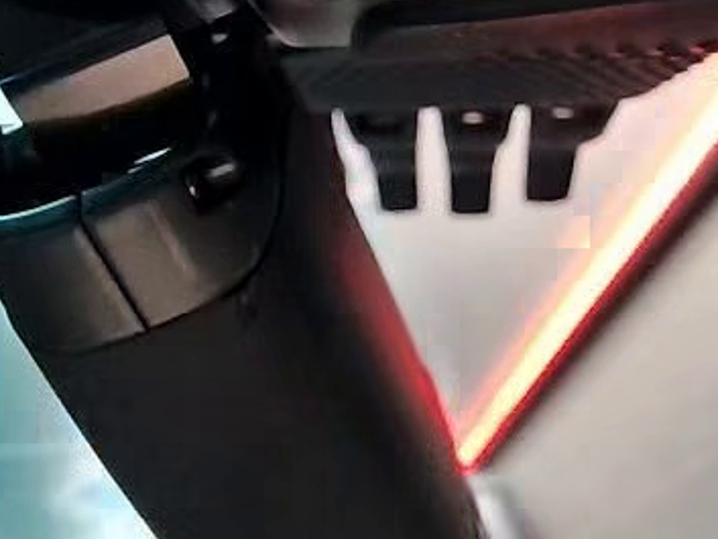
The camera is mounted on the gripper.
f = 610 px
Query: Tell me the distance from the viewpoint to pixel column 108, row 295.
Result: 6.5 cm.
Query: Tell me the distance from the viewpoint to pixel column 127, row 446.
Result: 7.1 cm.
Query: Tell me the distance from the viewpoint to pixel column 293, row 53.
Result: 6.7 cm.
Query: Tell me the distance from the viewpoint to pixel column 212, row 228.
Result: 6.6 cm.
